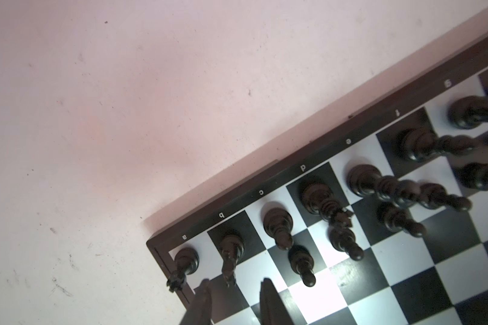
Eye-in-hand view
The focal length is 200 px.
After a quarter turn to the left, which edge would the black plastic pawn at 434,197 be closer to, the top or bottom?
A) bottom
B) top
B)
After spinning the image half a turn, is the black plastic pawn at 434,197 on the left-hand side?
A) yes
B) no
A)
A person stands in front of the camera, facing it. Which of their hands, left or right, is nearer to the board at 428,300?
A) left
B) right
A)
